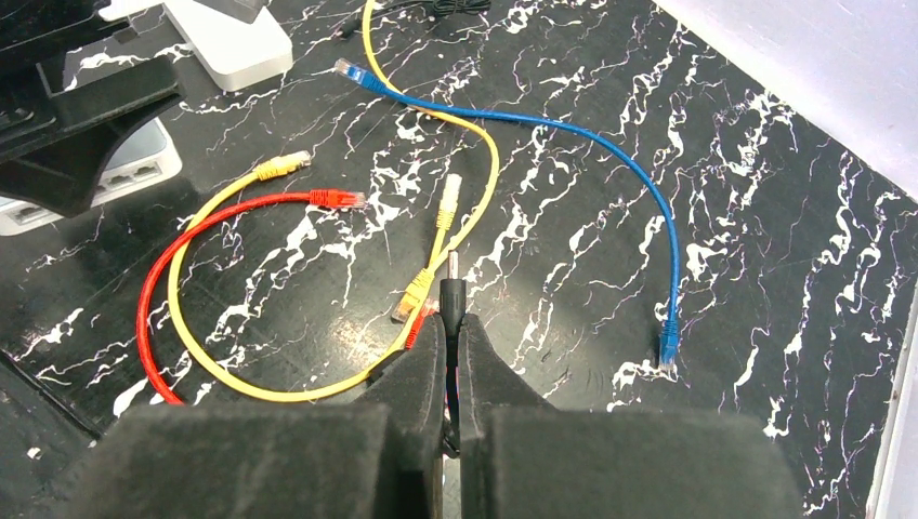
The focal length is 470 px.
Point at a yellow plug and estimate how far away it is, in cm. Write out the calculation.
Pixel: (282, 164)
Endpoints: (256, 172), (309, 157)
Size in the image = √((309 − 256)² + (172 − 157)²) = 55 px
Physical size ≈ 4.3 cm
Distance from the camera = focal length × physical size / size in the image = 470 × 4.3 / 55 = 36.7 cm
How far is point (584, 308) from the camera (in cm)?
40.8
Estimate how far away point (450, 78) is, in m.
0.459
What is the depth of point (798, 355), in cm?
45.0
